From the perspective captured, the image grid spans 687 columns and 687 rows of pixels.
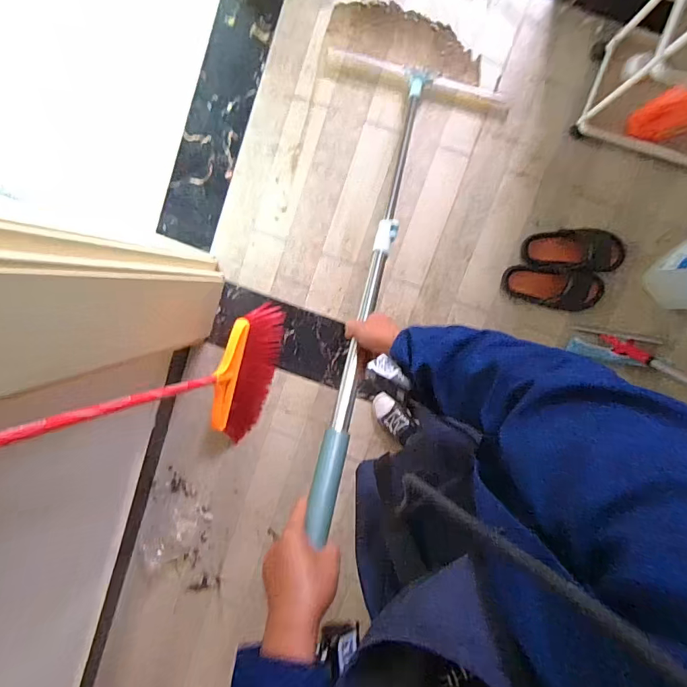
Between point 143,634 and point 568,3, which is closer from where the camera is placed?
point 568,3

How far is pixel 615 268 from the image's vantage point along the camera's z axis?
104.7 cm

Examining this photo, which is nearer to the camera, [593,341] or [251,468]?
[593,341]

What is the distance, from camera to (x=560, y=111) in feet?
3.300

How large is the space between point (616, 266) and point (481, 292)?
1.094ft

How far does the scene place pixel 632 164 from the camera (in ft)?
3.309

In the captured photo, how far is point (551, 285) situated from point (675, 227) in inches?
13.69

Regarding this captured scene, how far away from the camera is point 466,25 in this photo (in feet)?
3.380

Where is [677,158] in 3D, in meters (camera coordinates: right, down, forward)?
(0.800, -0.442, 0.983)

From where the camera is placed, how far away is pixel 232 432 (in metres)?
1.207

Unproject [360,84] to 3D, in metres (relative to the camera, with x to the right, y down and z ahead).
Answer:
(0.043, -0.672, 1.065)

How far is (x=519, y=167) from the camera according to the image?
3.495 feet

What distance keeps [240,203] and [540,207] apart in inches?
32.04

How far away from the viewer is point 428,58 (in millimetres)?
1052

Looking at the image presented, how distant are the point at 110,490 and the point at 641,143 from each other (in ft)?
5.146

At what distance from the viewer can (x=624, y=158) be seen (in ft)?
3.303

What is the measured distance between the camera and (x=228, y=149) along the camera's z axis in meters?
1.119

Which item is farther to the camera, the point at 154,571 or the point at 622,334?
the point at 154,571

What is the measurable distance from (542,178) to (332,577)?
1.069 meters

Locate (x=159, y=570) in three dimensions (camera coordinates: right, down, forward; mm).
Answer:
(-575, 710, 1282)

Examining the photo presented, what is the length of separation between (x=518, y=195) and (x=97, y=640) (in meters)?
1.868
